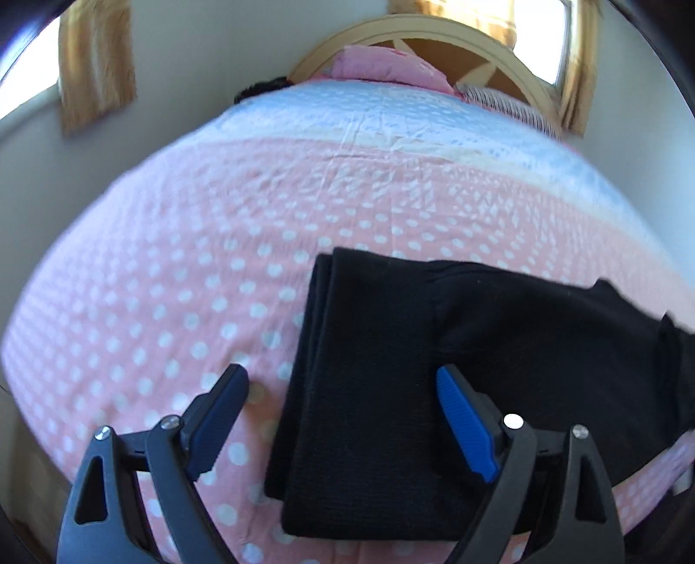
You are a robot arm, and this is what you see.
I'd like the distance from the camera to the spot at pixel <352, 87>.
Approximately 764 mm.
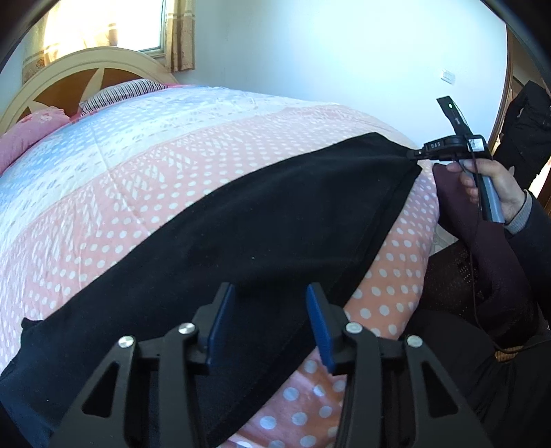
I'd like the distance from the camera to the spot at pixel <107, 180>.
Approximately 249 mm.
